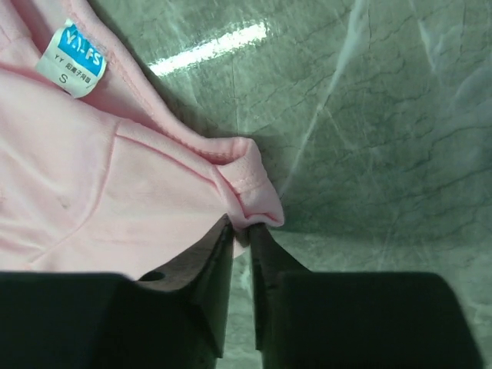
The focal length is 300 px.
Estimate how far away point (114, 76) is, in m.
0.13
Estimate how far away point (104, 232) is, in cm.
19.2
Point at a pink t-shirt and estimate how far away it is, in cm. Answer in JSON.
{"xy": [111, 187], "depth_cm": 16.6}
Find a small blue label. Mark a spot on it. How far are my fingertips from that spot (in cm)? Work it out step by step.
Where the fingertips would meet: pixel (241, 220), depth ≈ 14.9 cm
Small blue label: pixel (72, 44), depth ≈ 12.8 cm
Forward = object depth - fingertip depth = 12.8 - 14.9 = -2.1 cm
Right of the fingertips ≈ -7.2 cm
Down from the fingertips ≈ -7.8 cm
Total distance = sqrt(forward^2 + right^2 + down^2) = sqrt((-2.1)^2 + (-7.2)^2 + (-7.8)^2) = 10.8 cm
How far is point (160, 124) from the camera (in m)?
0.14
